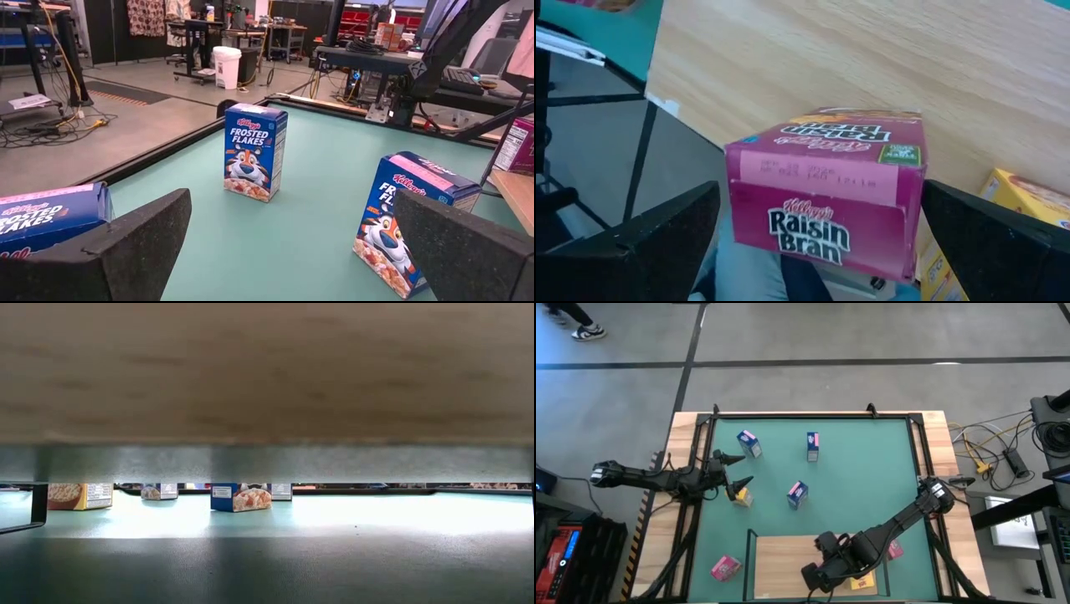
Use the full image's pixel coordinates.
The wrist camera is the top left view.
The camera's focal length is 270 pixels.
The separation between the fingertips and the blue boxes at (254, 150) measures 25.3 centimetres.
